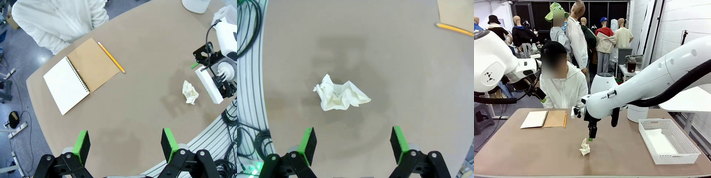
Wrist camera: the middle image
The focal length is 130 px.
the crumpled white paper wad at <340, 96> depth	22 cm.
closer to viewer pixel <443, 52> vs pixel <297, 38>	Pixel <297, 38>.
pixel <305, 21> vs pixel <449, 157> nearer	Pixel <305, 21>.
